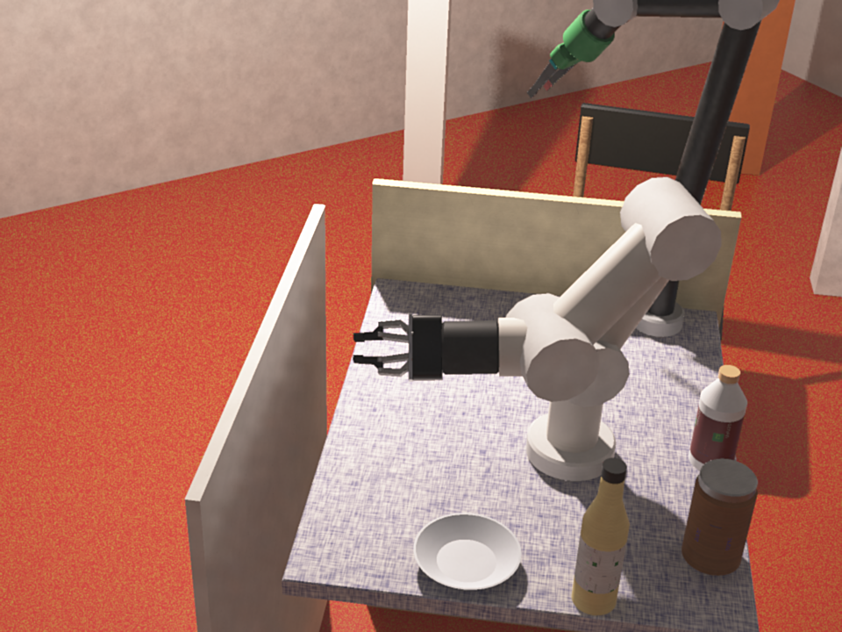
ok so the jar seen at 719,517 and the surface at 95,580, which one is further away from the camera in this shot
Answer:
It would be the surface at 95,580.
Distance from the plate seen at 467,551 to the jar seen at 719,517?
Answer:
It comes to 1.1 feet.
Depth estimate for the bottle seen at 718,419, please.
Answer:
Somewhere near 5.9 feet.
